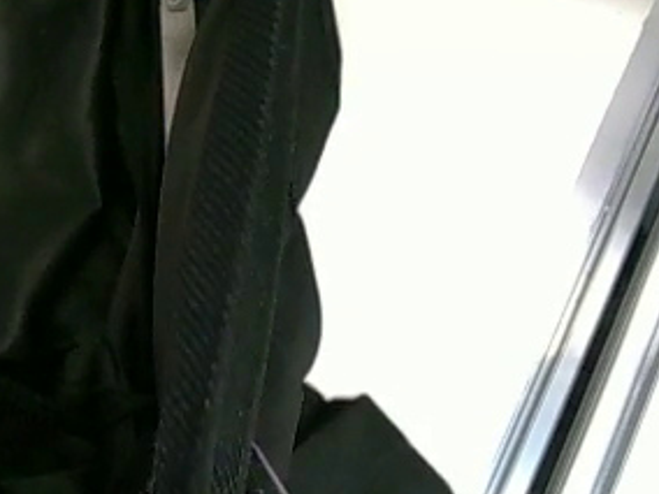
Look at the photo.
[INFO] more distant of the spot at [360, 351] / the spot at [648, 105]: The spot at [648, 105]
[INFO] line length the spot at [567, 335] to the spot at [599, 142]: 99 mm
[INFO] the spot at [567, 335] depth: 403 mm
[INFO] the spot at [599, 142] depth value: 447 mm
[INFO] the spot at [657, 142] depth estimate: 455 mm
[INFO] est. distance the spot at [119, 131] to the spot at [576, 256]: 242 mm
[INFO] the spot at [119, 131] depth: 244 mm
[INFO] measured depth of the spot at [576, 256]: 417 mm
